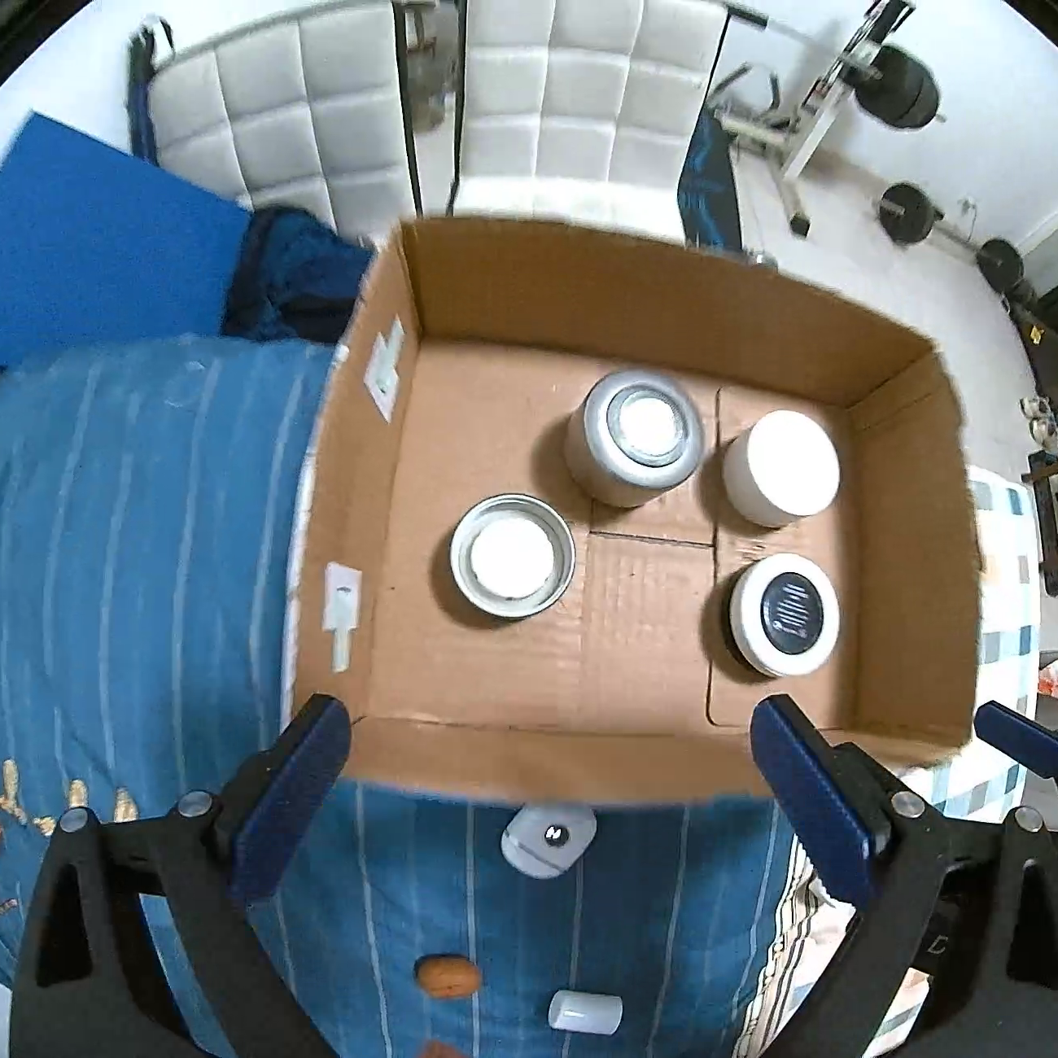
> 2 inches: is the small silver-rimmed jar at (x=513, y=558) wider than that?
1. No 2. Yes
2
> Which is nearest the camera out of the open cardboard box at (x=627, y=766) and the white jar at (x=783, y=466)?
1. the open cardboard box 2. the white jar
1
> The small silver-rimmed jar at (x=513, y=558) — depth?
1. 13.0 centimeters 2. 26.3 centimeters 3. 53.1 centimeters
2
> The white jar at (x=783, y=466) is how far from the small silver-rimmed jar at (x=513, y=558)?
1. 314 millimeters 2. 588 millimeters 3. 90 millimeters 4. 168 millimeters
4
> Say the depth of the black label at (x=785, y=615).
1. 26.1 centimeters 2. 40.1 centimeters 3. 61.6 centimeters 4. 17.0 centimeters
1
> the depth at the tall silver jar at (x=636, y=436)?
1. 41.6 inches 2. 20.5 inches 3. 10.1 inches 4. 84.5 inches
3
